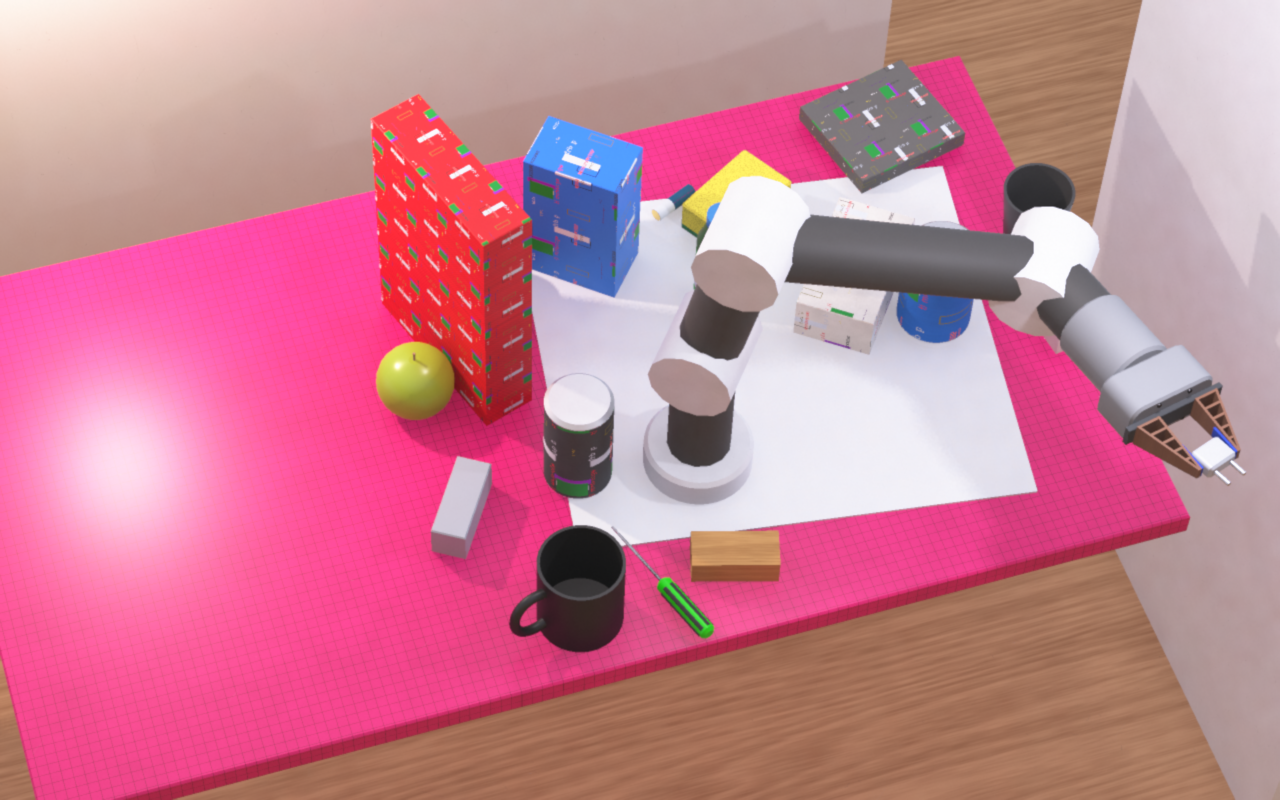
Judging by eye, the screwdriver at [678, 600] is three hundred six centimetres from the camera.
The scene depth at the block at [461, 507] is three hundred ten centimetres.
In camera coordinates, the mug at [576, 590] has a depth of three hundred eight centimetres.
